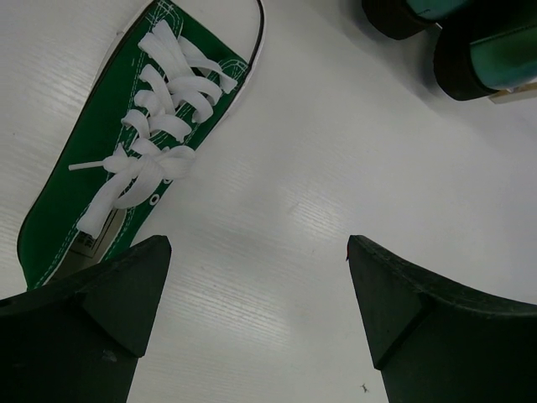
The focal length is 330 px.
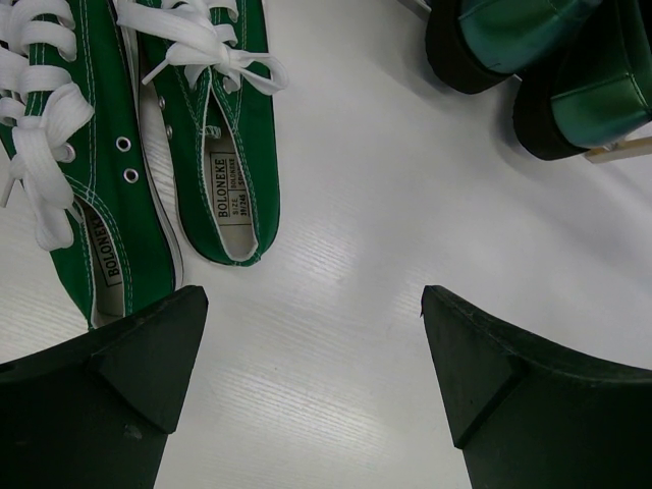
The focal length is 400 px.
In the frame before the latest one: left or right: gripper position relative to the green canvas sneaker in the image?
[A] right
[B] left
A
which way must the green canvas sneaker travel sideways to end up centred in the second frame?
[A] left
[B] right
B
